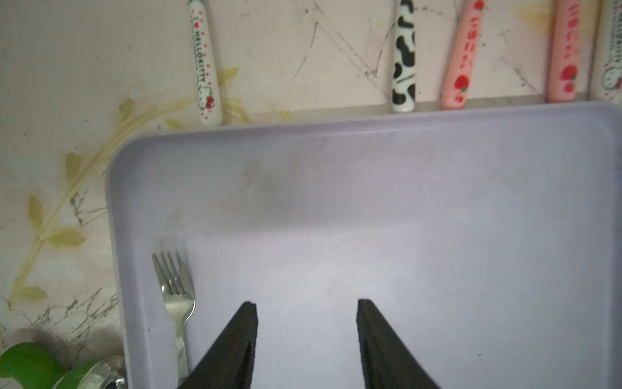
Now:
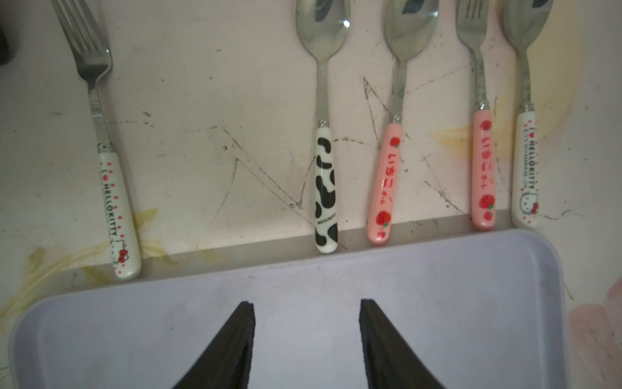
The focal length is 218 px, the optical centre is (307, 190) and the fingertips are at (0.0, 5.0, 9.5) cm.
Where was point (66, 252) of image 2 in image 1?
[153, 104]
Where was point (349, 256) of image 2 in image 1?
[426, 116]
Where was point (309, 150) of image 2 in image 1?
[388, 18]
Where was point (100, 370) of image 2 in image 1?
[180, 217]
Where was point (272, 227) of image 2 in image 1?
[347, 94]
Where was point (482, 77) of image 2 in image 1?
out of view
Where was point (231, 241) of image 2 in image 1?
[307, 105]
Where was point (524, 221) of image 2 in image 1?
[606, 98]
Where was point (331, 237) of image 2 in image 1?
[410, 95]
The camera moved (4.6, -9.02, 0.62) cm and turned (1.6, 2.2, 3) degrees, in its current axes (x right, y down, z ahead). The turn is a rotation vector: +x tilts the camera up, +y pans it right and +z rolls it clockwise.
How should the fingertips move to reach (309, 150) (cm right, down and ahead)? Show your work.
In image 1: (388, 18)
Lens distortion: small
With the camera's turn undone = (388, 18) rotated by (-1.6, -2.2, -3) degrees = (368, 26)
Disparity in y = 26 − 150 = -124 px
Pixels from centre = 26 − 190 = -164 px
Depth = (focal length × move down − pixels from centre × move ahead) / disparity = (218 × (-9.02) − (-164) × 0.62) / (-124) = (-1966.36 − (-101.68)) / (-124) = -1864.68 / (-124) = 15.0 cm
Right of the camera ≈ 0.2 cm
Down from the camera ≈ -2.6 cm
Offset = (right, down, depth) − fingertips = (0.2, -2.6, 15.0) − (0.0, 5.0, 9.5) = (0.2, -7.6, 5.5) cm
If I closed now, would that point be between the fingertips? no
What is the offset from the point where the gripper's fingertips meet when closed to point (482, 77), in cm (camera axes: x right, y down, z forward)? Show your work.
In image 1: out of view, so can't triangulate
Depth ≈ 15.8 cm
Right of the camera ≈ 12.7 cm
Down from the camera ≈ -7.7 cm
Offset = (right, down, depth) − fingertips = (12.7, -7.7, 15.8) − (0.0, 5.0, 9.5) = (12.7, -12.7, 6.3) cm
If I closed now, would that point be between the fingertips? no
